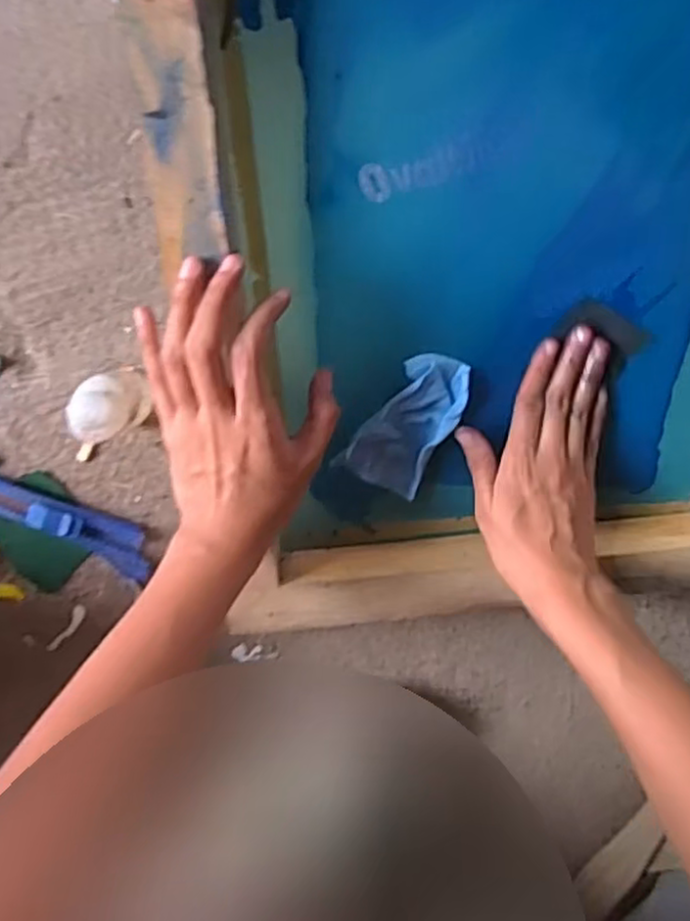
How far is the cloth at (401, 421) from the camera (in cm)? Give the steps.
Endpoints: (451, 357), (369, 487)
Real size ~ 9.3 cm
Apparent size = sqrt((451 - 369)**2 + (487 - 357)**2) = 154 px
Focal length ~ 700 px
Depth = focal length * real size / apparent size = 700 * 9.3 / 154 = 42.3 cm
